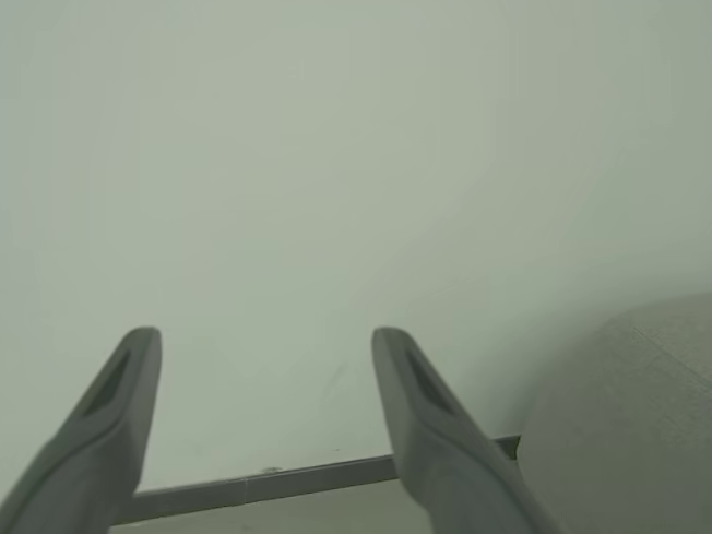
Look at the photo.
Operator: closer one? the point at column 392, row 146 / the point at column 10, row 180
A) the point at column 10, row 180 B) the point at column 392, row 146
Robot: A)
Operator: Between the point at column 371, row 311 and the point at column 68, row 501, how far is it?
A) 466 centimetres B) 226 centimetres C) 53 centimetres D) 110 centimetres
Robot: C)
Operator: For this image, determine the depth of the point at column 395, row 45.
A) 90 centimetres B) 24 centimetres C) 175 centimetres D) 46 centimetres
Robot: D)
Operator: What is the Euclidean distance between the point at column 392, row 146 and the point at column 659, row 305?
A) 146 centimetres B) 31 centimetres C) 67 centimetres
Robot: B)
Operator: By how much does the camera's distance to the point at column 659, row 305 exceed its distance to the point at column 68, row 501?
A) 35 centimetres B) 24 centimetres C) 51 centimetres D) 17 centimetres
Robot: C)
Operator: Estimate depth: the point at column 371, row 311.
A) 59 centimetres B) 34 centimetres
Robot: A)
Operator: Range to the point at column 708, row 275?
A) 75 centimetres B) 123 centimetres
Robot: A)
